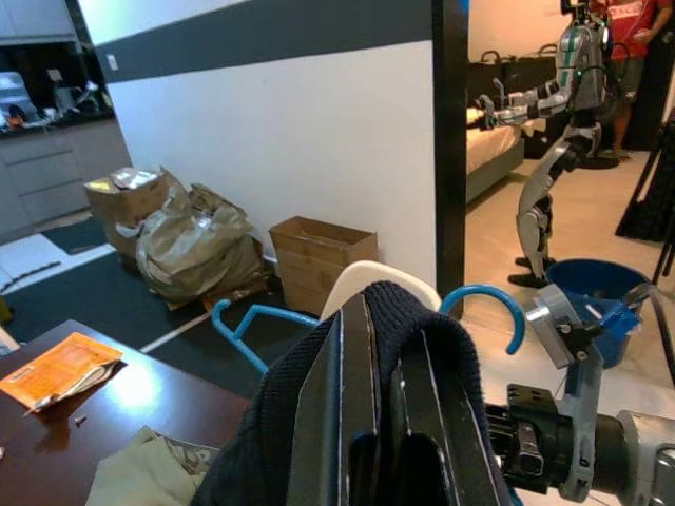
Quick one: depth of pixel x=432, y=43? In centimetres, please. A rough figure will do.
about 122 cm
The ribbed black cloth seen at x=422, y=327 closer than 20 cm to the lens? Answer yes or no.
yes
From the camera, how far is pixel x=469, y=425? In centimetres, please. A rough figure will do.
about 7 cm
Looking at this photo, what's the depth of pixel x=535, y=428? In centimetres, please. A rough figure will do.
about 28 cm
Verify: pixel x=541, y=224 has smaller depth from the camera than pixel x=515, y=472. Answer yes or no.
no
